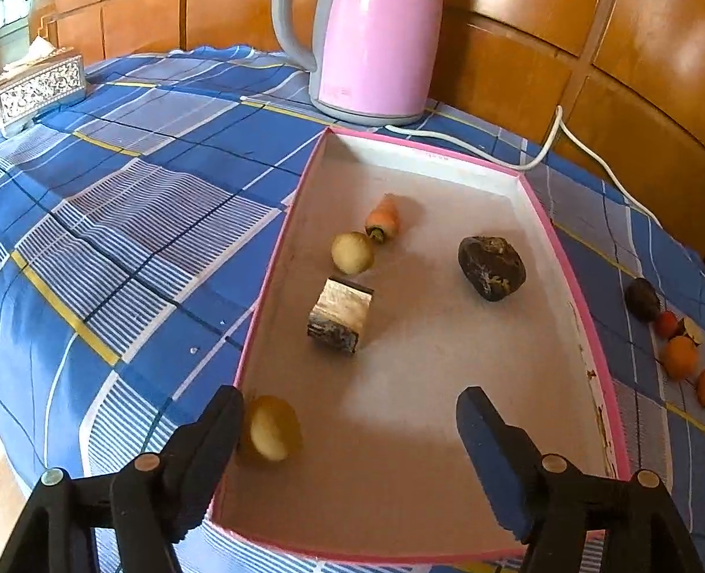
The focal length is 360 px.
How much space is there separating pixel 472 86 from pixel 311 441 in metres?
0.511

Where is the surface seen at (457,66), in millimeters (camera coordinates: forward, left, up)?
(433, -154, 324)

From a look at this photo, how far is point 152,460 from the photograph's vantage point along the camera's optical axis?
0.067m

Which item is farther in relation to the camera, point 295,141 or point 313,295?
point 295,141

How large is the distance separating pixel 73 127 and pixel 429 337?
19.19 inches

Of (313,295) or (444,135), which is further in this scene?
(444,135)

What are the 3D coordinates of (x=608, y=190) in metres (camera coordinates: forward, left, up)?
(0.388, -0.356, 0.136)

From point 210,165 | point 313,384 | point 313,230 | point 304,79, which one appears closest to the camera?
point 313,384

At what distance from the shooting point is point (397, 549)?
0.114 meters

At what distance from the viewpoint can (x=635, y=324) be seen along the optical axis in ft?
0.790

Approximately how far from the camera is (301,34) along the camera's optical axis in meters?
0.485

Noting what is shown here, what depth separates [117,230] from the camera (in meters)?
0.204

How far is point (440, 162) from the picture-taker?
11.48 inches

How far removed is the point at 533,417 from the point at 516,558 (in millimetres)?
76

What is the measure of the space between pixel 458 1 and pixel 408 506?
0.563 meters

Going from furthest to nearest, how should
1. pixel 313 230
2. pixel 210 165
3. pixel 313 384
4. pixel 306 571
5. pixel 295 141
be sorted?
pixel 295 141 > pixel 210 165 > pixel 313 230 > pixel 313 384 > pixel 306 571

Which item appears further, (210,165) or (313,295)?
(210,165)

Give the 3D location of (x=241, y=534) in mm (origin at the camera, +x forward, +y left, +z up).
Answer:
(88, 35, -78)

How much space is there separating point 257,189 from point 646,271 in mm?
413

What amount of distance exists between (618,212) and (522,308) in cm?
30.6

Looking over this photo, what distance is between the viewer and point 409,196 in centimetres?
27.3

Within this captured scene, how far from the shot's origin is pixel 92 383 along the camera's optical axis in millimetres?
140

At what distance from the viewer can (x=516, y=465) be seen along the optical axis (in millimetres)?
69
